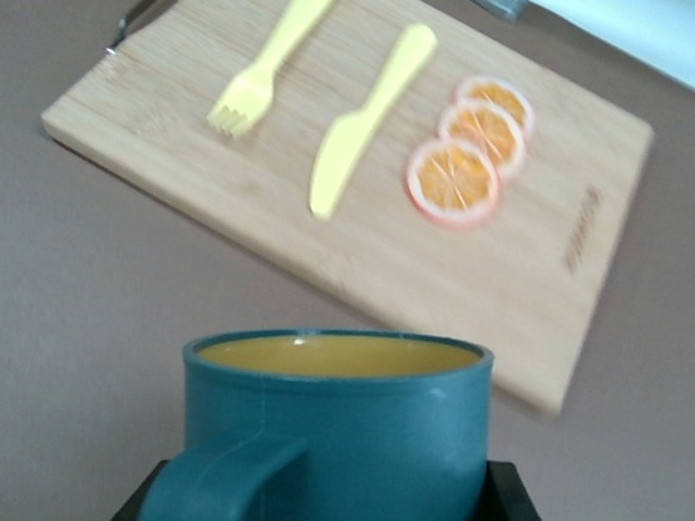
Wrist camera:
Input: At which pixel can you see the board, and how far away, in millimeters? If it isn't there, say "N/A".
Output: (545, 293), 339 mm
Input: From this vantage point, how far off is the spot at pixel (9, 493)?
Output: Around 257 mm
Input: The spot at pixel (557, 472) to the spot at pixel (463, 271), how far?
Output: Around 122 mm
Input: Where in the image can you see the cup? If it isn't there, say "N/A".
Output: (340, 471)
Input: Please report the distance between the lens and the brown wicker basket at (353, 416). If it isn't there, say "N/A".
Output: N/A
